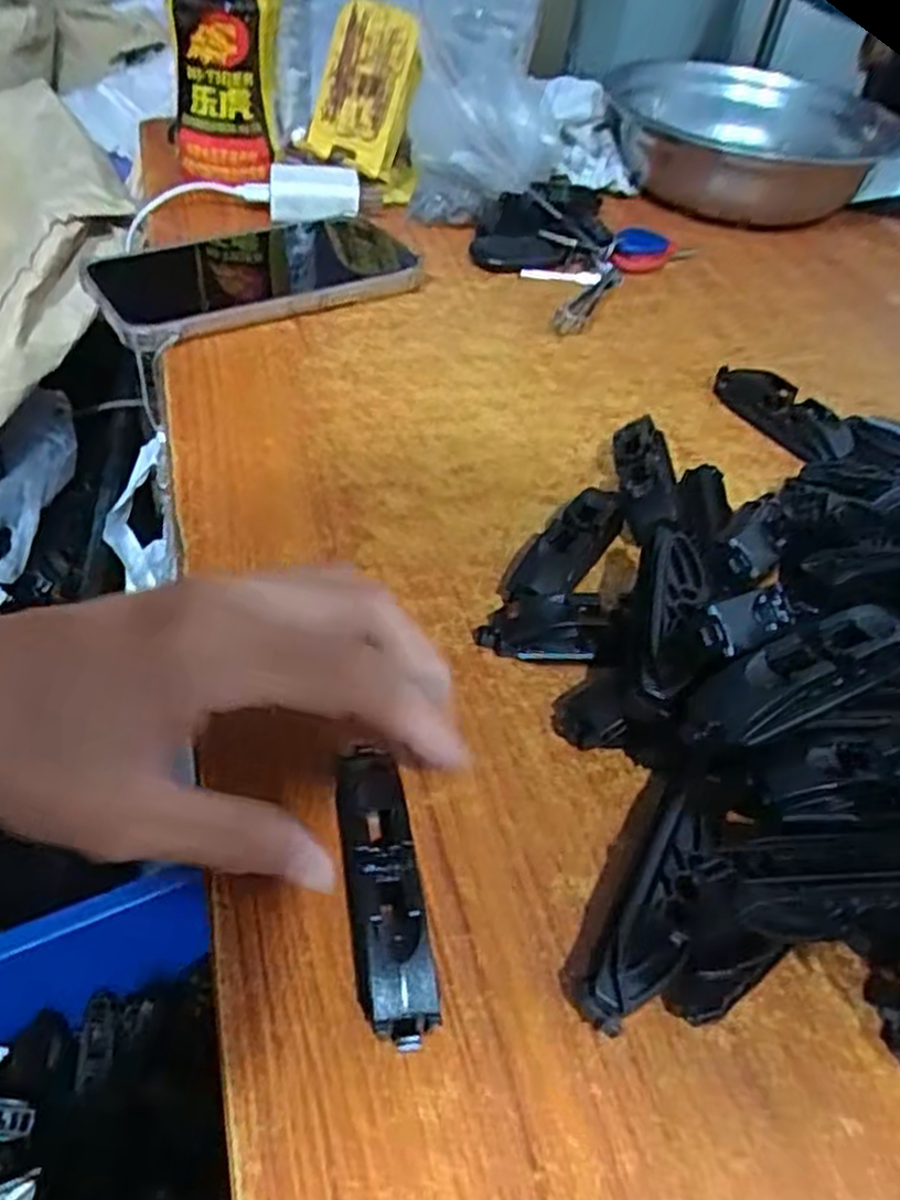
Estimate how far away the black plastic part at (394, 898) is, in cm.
21.6
